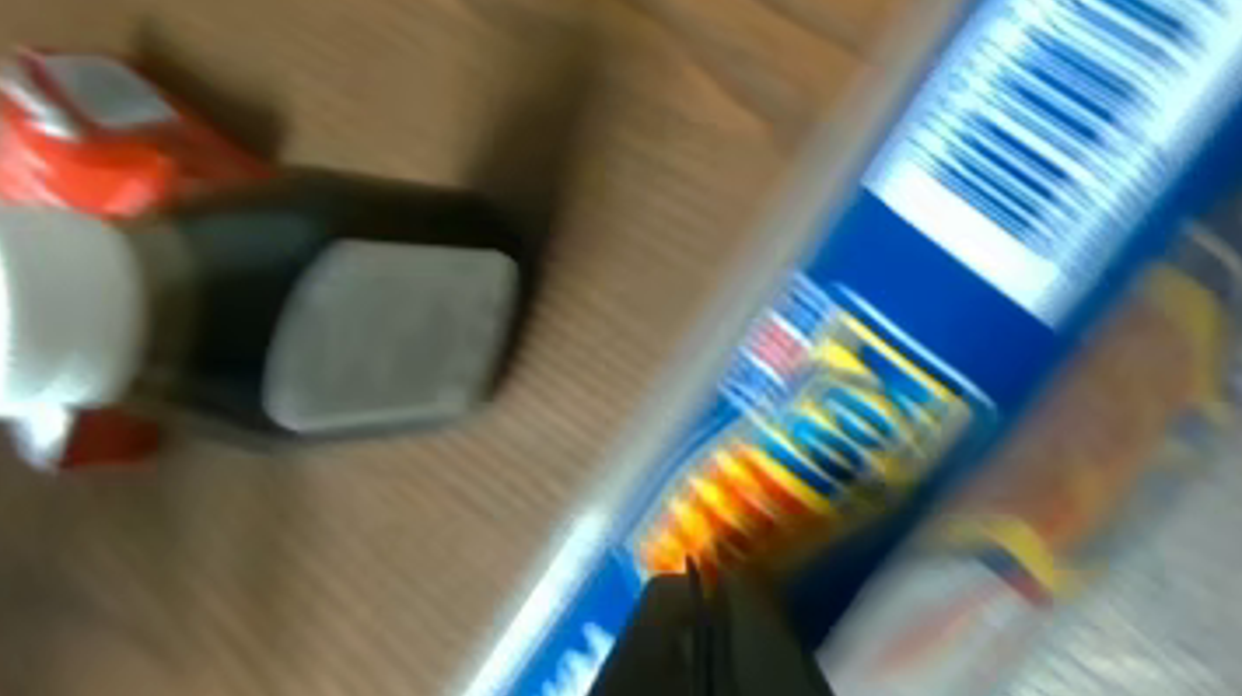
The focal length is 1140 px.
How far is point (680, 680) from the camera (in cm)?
7.1
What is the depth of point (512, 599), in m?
0.240
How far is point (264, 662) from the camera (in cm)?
27.4
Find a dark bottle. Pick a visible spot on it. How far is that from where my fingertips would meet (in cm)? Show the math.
Where the fingertips would meet: pixel (704, 660), depth: about 9.5 cm
Dark bottle: pixel (292, 306), depth: about 18.5 cm
Ahead = object depth - fingertip depth = 18.5 - 9.5 = 9.0 cm
Right of the fingertips: about -6.7 cm
Down from the fingertips: about -2.5 cm
Total distance = sqrt(ahead^2 + right^2 + down^2) = sqrt(9.0^2 + (-6.7)^2 + (-2.5)^2) = 11.5 cm
